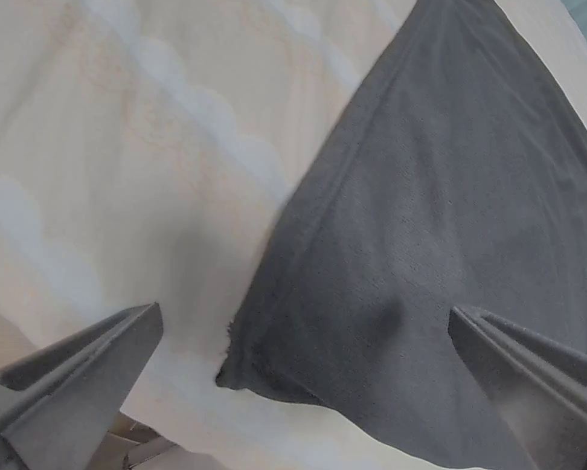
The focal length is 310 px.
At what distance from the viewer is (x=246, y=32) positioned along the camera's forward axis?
0.12 m

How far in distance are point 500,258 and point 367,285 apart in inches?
4.37

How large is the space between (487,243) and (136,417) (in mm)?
193

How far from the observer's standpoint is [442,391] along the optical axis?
14.2 centimetres

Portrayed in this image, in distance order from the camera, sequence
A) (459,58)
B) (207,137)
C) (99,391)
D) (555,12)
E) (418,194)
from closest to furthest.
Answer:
(99,391) → (207,137) → (418,194) → (459,58) → (555,12)

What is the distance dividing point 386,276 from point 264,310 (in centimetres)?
5.2

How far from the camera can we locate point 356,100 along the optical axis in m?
0.14

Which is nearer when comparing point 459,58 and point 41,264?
point 41,264

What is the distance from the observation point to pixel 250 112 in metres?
0.12

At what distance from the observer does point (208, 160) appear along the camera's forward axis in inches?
4.36

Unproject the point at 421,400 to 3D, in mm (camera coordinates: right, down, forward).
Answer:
(58, 80, 138)

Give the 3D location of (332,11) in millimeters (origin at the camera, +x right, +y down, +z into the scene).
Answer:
(22, -126, 148)

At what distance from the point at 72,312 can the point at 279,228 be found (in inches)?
3.08

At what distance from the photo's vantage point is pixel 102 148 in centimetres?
9.4

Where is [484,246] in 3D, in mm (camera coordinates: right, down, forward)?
(111, 11, 169)

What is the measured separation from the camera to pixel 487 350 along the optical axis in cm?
7.8

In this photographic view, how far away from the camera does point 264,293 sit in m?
0.12

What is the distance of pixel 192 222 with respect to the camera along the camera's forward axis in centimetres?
10.7

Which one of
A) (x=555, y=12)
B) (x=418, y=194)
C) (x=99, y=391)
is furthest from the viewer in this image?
(x=555, y=12)

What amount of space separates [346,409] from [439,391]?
0.05 m

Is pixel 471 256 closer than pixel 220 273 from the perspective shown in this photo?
No

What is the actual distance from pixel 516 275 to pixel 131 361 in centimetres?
21.5
